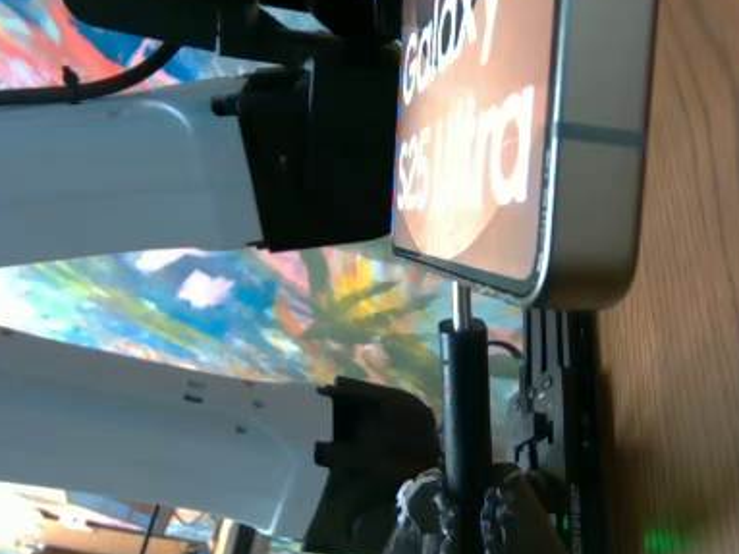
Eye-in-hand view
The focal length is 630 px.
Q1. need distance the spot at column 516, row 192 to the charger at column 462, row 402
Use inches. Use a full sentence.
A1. The distance of the spot at column 516, row 192 from the charger at column 462, row 402 is about 1.7in.

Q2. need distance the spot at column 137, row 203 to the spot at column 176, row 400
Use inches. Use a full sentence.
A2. The distance of the spot at column 137, row 203 from the spot at column 176, row 400 is about 4.2in.

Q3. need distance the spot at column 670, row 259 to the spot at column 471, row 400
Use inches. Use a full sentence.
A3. The distance of the spot at column 670, row 259 from the spot at column 471, row 400 is about 12.7in.

